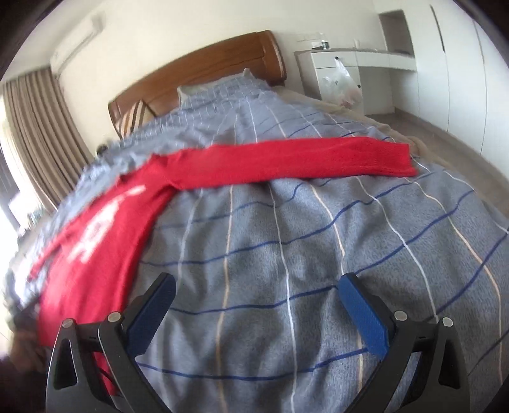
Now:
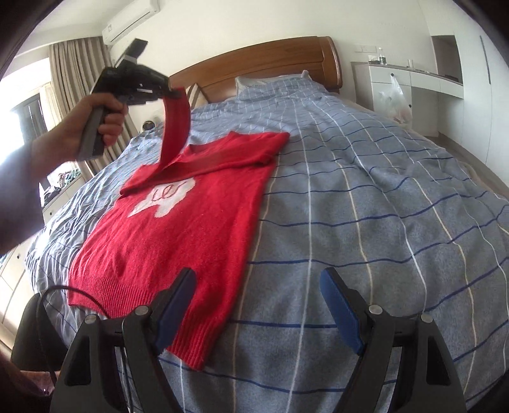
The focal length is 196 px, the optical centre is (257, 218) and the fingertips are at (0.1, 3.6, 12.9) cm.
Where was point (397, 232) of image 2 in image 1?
[273, 266]
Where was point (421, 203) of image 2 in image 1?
[318, 218]
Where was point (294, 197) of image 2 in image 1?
[174, 231]
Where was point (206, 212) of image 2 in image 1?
[109, 254]
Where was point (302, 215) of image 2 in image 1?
[176, 253]
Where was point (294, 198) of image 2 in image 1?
[174, 232]
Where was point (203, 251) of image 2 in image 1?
[101, 296]
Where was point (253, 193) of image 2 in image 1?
[141, 230]
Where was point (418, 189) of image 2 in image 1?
[314, 196]
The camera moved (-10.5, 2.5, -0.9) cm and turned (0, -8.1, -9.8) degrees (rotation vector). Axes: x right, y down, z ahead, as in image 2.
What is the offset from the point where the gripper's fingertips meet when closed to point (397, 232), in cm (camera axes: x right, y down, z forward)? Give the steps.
Match in image 1: (273, 266)
Lens distortion: too large to triangulate
Depth by eye ≈ 14.9 cm
Right of the camera ≈ 13.1 cm
Down from the camera ≈ 1.3 cm
Offset = (right, down, depth) - fingertips = (13.1, 1.3, 14.9) - (0.1, 3.6, 12.9) = (13.0, -2.3, 2.0) cm
Between the fingers? no
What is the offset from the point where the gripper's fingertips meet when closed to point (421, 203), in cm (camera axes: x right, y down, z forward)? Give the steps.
Match in image 1: (318, 218)
Lens distortion: too large to triangulate
Depth by eye ≈ 15.7 cm
Right of the camera ≈ 18.0 cm
Down from the camera ≈ -1.7 cm
Offset = (right, down, depth) - fingertips = (18.0, -1.7, 15.7) - (0.1, 3.6, 12.9) = (17.9, -5.3, 2.8) cm
Between the fingers? no
